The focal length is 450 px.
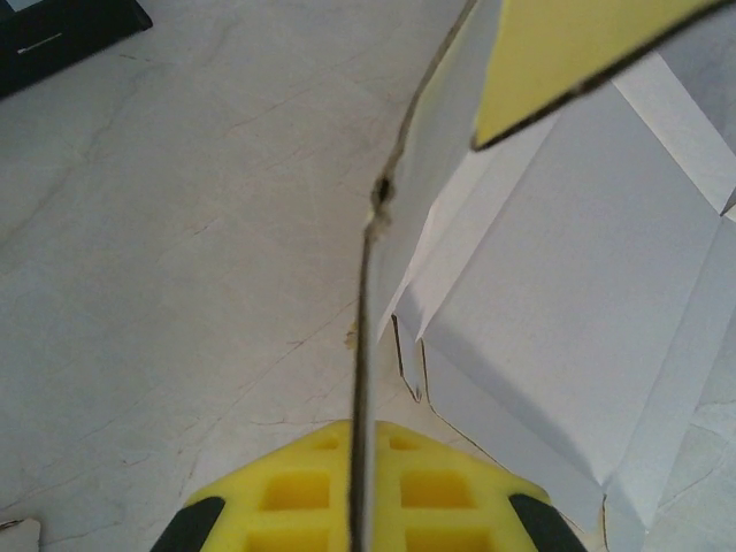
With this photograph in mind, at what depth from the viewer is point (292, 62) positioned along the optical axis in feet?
0.891

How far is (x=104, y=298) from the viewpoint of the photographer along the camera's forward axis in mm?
225

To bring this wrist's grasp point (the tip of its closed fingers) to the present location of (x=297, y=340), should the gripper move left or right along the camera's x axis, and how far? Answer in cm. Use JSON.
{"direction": "left", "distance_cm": 3.4}

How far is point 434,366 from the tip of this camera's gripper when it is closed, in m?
0.142

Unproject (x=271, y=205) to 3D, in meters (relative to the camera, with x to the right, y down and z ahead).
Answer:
(-0.049, -0.040, 0.248)

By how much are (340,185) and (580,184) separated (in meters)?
0.142

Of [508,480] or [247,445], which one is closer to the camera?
[508,480]

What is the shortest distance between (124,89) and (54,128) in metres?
0.043

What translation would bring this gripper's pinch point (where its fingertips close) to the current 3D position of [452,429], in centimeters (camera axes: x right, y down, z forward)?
(4.6, 4.3, 13.8)

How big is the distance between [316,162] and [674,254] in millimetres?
220

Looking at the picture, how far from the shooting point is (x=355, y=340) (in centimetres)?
23.6

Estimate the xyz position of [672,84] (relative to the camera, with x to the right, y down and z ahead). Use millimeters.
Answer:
(186, -115, 267)

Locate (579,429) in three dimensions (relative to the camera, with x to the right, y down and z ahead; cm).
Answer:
(11.4, 8.0, 23.5)

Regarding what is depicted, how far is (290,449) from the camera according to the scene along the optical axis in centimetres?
7.7

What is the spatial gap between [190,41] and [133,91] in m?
0.046

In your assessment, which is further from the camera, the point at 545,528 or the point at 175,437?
the point at 175,437

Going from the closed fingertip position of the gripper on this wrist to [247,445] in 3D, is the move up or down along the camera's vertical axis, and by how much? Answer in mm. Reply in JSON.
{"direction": "down", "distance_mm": 46}

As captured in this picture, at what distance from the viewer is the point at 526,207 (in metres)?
0.255

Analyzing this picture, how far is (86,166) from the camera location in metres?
0.240

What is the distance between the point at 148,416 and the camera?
215 mm

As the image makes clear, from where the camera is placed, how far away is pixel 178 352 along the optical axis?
22.4 centimetres

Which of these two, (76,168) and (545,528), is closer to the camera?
(545,528)

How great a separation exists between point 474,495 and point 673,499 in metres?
0.244

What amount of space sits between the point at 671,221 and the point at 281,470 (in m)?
0.293

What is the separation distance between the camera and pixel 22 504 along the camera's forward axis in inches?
7.86

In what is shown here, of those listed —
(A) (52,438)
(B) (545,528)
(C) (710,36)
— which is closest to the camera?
(B) (545,528)

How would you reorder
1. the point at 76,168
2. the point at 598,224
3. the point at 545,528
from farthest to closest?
the point at 598,224 > the point at 76,168 > the point at 545,528
